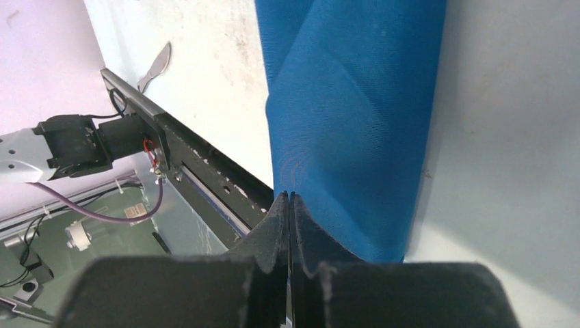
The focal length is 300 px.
Query: How far from the camera would you say the spot at pixel (330, 178) is? (in centimeters)
Result: 14.1cm
Query: From the camera, how far is the spot at pixel (146, 29)? (in centimeters)
Result: 34.0cm
Query: depth from camera for the spot at pixel (62, 234)
(in centimeters)
Result: 76.5cm
